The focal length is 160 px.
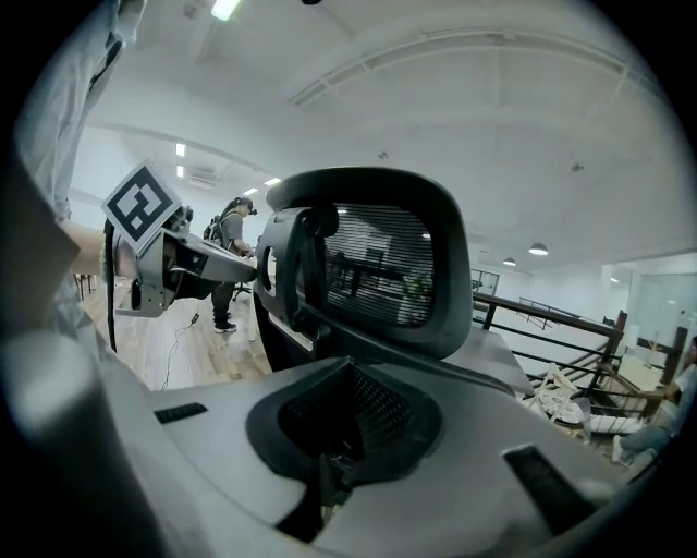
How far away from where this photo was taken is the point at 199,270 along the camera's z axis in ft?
0.450

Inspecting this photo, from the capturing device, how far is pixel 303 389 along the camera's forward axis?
6.7cm

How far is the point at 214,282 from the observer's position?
0.530 feet

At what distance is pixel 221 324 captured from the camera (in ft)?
5.551

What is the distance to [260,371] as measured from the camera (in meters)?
1.244

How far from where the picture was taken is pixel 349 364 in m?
0.095

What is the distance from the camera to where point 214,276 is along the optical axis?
0.150 meters

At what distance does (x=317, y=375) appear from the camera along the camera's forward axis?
0.079 meters

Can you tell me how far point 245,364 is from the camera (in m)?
1.262
